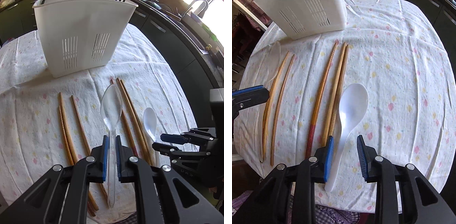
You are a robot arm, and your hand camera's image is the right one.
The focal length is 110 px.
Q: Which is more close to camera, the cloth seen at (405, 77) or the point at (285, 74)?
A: the cloth seen at (405, 77)
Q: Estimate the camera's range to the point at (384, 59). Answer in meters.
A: 0.146 m
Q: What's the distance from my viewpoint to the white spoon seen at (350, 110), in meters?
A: 0.140 m
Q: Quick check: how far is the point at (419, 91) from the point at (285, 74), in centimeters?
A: 24.1 cm
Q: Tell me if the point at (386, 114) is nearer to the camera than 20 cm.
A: yep
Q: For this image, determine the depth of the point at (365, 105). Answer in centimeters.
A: 13.7 cm
